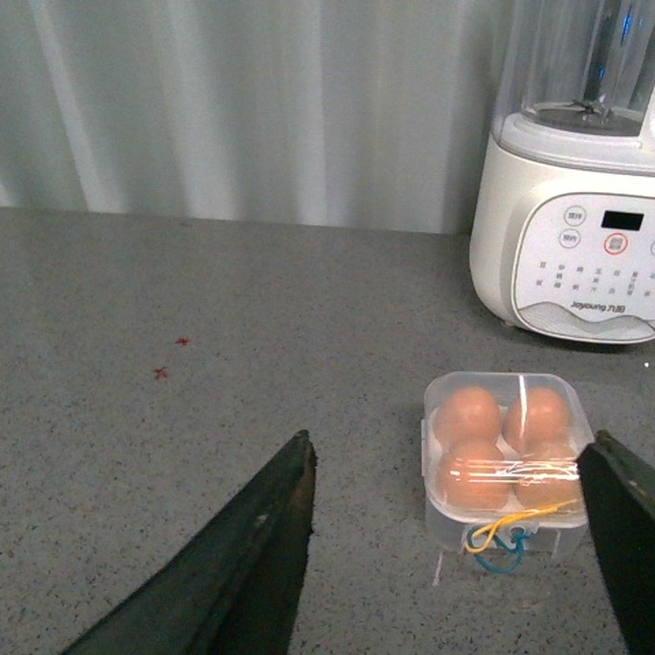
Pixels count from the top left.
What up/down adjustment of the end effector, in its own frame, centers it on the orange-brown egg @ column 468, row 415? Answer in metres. You'd move 0.14 metres down.
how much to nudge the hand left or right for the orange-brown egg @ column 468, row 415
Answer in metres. Roughly 0.04 metres right.
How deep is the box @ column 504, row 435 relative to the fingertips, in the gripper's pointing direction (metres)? It's 0.18 metres.
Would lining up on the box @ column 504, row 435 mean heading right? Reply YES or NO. YES
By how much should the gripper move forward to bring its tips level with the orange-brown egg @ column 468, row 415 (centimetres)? 19 centimetres more.
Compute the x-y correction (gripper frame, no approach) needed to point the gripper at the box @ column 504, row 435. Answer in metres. The gripper should go 0.06 metres right and 0.15 metres down.
